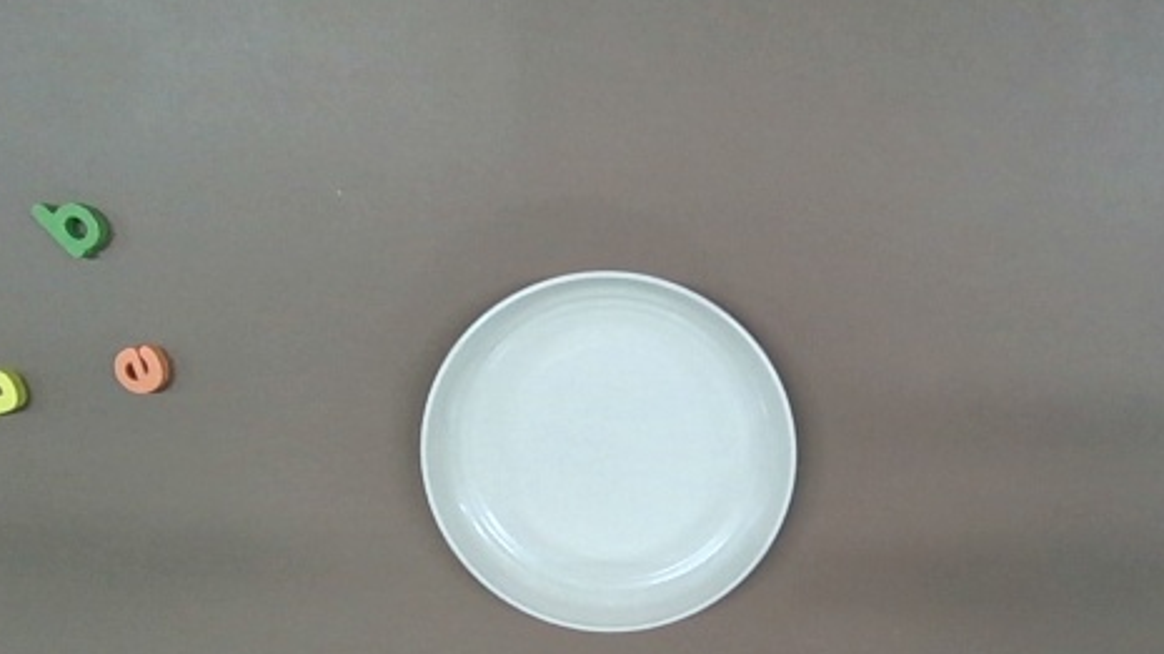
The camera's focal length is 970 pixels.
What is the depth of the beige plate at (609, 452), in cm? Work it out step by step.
True span ≈ 20.1 cm
Opposite edges: (419, 452), (797, 452)
Apparent span = 797 − 419 = 378 px
Distance from the camera = focal length × true span ÷ apparent span = 970 × 20.1 ÷ 378 = 51.6 cm
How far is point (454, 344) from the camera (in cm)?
52.2
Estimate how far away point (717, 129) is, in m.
0.493
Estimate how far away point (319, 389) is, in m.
0.528
